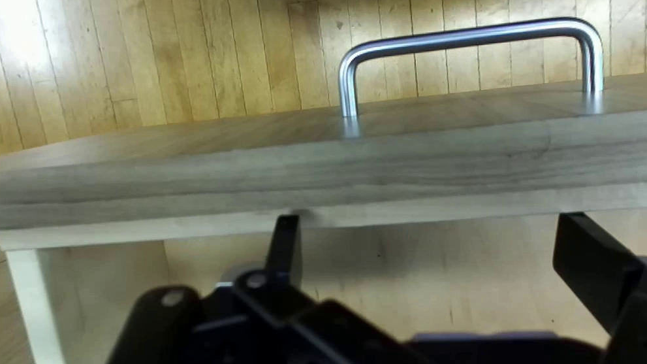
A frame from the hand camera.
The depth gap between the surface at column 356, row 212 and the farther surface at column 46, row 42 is 850 mm.
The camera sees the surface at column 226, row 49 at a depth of 928 mm.
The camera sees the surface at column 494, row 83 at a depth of 851 mm.
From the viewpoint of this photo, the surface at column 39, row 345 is 202 mm away.
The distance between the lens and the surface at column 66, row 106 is 1016 mm.
